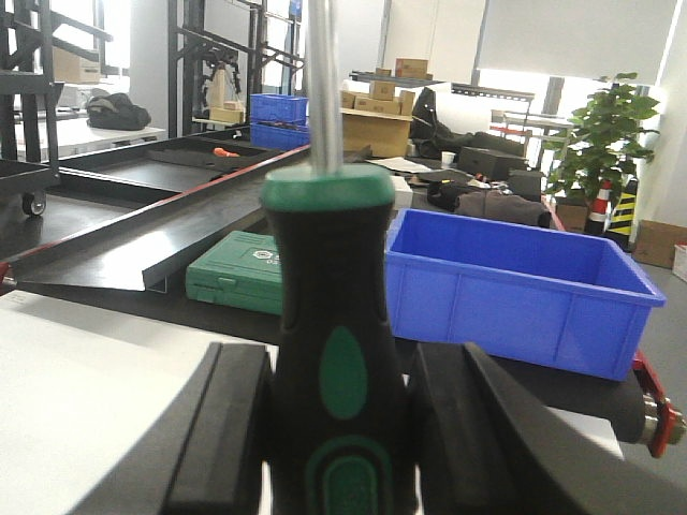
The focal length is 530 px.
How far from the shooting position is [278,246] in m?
0.113

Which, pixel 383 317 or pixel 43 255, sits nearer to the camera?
pixel 383 317

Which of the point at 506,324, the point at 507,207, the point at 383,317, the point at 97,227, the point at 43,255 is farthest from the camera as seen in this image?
the point at 507,207

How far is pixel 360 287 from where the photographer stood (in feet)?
0.321

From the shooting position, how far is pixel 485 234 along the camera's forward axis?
121.3 centimetres

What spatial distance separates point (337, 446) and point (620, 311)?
0.912 metres

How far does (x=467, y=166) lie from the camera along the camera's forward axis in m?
2.658

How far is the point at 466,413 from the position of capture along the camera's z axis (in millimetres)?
91

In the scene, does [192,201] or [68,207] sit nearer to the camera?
[192,201]

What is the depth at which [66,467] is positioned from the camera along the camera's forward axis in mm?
675

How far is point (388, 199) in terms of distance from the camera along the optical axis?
0.096 metres

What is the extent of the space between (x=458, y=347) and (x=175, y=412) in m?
0.056

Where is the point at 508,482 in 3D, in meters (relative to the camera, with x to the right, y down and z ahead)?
(0.024, 0.035, 0.078)

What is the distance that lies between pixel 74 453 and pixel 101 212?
130.3 cm

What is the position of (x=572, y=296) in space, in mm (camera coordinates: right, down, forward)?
(382, 92, 891)

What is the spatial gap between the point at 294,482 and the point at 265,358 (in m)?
0.024

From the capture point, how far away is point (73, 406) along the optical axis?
783 mm

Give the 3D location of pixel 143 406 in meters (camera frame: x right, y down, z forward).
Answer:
(-0.298, 0.246, 0.799)

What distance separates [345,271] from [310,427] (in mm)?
29

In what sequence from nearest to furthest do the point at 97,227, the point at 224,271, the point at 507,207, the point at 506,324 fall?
the point at 506,324, the point at 224,271, the point at 97,227, the point at 507,207

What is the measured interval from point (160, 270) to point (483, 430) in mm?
992

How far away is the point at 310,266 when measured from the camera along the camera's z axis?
0.096m

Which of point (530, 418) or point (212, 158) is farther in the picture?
point (212, 158)
